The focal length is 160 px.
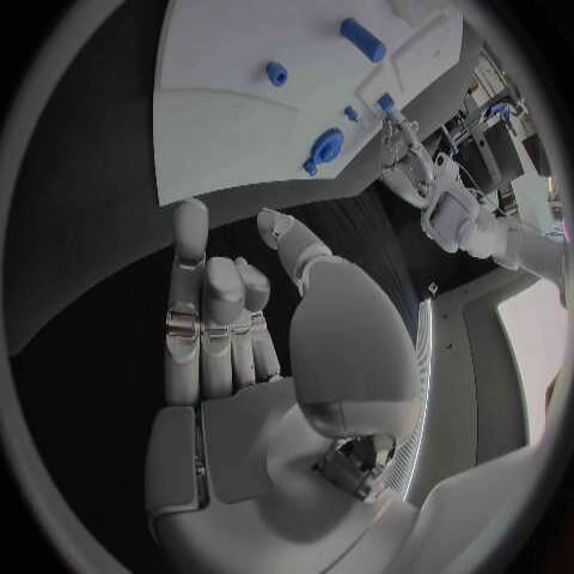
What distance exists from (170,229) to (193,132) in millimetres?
142

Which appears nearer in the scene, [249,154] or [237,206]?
[249,154]

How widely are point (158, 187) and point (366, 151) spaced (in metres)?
0.456

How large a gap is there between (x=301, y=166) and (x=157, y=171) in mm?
230

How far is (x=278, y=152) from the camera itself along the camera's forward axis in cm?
19.6

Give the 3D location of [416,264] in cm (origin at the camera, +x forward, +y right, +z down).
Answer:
(221.7, 233.6, -30.0)

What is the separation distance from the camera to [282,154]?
0.675 feet

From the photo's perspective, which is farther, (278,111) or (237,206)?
(237,206)

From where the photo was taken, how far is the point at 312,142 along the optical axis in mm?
210

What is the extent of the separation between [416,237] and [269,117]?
2952mm

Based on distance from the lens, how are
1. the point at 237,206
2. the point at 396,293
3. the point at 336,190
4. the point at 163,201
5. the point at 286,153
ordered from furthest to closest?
the point at 396,293, the point at 336,190, the point at 237,206, the point at 286,153, the point at 163,201

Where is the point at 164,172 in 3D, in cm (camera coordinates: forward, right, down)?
(12.0, -11.7, -9.1)

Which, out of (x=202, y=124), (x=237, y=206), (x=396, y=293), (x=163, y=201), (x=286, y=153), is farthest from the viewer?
(x=396, y=293)

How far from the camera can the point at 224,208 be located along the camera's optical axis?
26.0 centimetres

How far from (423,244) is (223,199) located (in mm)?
2991

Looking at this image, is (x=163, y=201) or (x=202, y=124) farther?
(x=163, y=201)

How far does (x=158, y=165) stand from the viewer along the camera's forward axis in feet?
0.358

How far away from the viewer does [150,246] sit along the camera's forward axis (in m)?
0.201

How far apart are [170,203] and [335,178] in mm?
417

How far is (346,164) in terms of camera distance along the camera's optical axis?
345 mm

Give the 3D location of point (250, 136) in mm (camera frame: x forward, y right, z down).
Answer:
(149, -35, -134)

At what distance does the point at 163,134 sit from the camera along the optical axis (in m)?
0.088

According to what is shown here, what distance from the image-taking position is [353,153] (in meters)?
0.307
